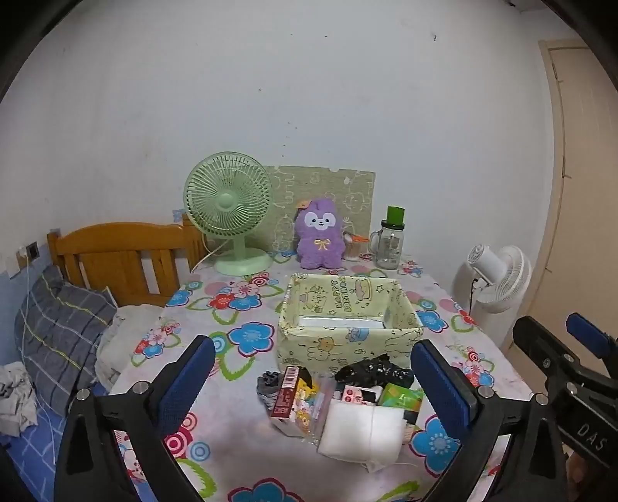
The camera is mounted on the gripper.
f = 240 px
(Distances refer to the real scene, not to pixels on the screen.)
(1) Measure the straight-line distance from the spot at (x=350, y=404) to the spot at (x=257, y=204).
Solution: Roughly 448 millimeters in a straight line.
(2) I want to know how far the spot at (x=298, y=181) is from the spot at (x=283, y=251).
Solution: About 234 millimeters, straight-line.
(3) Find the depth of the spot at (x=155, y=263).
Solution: About 738 millimeters from the camera.
